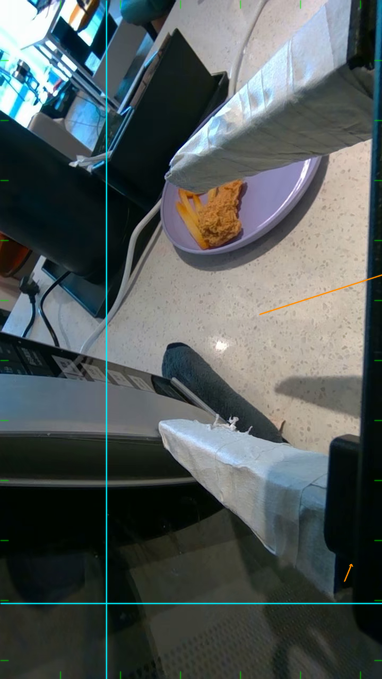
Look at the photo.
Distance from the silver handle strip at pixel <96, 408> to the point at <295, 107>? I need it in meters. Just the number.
0.103
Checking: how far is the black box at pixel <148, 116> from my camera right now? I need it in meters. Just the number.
0.395
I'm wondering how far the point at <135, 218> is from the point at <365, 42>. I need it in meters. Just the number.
0.419
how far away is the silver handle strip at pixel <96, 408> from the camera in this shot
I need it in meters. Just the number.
0.117
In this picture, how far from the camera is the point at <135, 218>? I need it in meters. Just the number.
0.453
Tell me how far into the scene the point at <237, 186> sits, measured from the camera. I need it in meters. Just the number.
0.349
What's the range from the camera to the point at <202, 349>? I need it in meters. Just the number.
0.340
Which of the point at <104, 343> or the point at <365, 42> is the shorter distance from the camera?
point at <365, 42>
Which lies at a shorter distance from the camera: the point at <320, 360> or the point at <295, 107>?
point at <295, 107>
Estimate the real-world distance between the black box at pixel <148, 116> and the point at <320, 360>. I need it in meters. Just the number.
0.341
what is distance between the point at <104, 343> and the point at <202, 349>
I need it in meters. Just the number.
0.163
